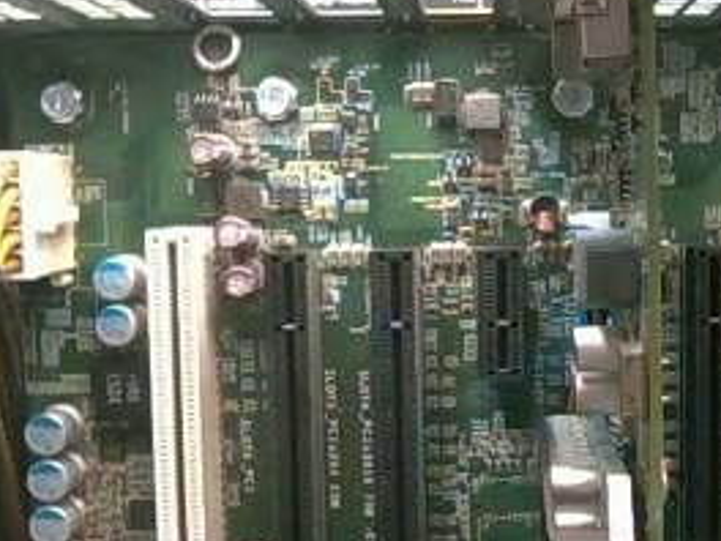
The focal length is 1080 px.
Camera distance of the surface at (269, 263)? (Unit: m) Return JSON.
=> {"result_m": 0.216}
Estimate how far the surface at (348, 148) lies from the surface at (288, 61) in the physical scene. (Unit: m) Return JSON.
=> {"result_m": 0.021}
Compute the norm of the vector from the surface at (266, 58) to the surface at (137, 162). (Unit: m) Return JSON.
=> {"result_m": 0.033}
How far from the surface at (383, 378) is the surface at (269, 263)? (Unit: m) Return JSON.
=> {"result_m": 0.032}
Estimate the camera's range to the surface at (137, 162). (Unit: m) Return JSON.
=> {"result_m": 0.222}
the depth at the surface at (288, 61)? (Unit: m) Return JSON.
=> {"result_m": 0.217}
